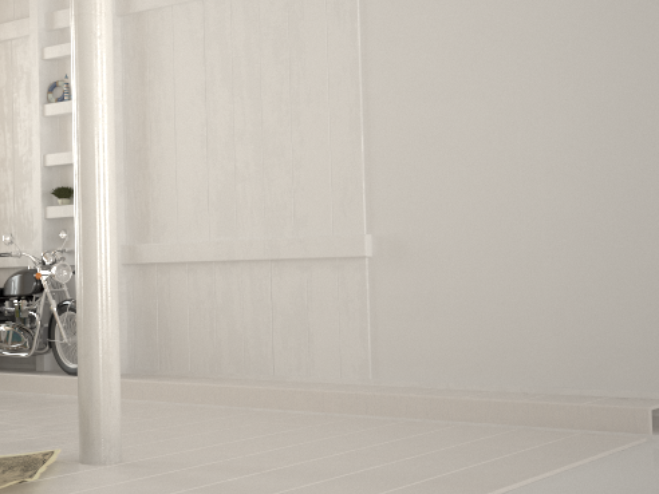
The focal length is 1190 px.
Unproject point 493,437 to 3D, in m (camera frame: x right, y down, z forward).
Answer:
(0.97, 1.17, 7.79)

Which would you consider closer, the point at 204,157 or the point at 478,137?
the point at 478,137

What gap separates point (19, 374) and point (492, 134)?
15.1 feet

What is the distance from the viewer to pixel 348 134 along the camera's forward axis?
9506mm

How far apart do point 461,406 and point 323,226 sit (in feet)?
6.30

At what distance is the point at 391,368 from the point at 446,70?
2251 mm

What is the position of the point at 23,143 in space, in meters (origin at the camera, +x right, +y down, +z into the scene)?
(-2.91, -1.00, 11.22)

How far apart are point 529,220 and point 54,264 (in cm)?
406

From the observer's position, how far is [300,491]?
18.8 ft

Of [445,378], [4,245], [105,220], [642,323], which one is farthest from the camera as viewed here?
[4,245]

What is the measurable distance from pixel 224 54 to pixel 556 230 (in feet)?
10.2

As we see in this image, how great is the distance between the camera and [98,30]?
21.3ft

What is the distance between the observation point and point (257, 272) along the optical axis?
32.5ft

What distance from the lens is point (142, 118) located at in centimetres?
1050

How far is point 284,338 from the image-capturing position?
977 cm

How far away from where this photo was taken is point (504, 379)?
892 cm

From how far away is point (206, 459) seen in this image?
21.9ft

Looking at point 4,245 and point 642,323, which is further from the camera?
point 4,245

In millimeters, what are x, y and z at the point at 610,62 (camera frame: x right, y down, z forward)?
(1817, -1237, 8582)

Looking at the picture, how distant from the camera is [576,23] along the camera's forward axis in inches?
342

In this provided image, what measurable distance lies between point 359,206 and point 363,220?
11 cm

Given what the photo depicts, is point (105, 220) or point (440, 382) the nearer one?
point (105, 220)

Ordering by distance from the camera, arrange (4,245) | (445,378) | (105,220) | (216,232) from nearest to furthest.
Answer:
(105,220) < (445,378) < (216,232) < (4,245)
